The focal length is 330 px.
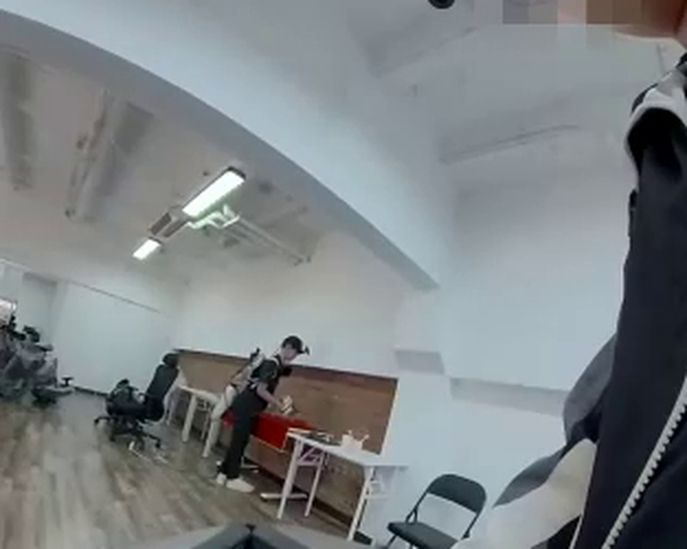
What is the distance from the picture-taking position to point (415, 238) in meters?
2.366

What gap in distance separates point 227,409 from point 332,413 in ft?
3.483

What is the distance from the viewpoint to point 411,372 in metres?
2.610

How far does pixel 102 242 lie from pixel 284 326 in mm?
3723

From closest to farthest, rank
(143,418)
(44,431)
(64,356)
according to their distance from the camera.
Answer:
(44,431) < (143,418) < (64,356)

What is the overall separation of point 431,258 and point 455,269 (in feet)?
1.191

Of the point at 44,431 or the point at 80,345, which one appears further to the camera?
the point at 80,345

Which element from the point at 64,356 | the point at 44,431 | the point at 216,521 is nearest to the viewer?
the point at 216,521

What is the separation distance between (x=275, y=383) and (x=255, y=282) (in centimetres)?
210.9

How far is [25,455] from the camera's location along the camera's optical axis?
1448 mm

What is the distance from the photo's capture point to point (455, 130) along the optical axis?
2693 mm

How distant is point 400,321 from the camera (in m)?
2.692

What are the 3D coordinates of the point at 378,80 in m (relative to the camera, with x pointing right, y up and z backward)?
(0.282, 1.317, -2.275)

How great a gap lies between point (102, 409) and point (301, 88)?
4996 millimetres

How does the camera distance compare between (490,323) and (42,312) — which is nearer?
(490,323)

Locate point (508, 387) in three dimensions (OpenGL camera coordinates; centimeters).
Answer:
(118.9, -72.6, -224.3)

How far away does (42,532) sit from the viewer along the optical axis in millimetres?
808

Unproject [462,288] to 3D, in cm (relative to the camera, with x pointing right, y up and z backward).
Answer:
(92.5, -8.9, -267.7)

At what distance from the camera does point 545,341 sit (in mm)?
2132

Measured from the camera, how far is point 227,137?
1476 mm

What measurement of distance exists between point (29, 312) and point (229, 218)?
417.0 cm

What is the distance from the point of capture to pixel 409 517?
198.4 cm

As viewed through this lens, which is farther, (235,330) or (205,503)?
(235,330)
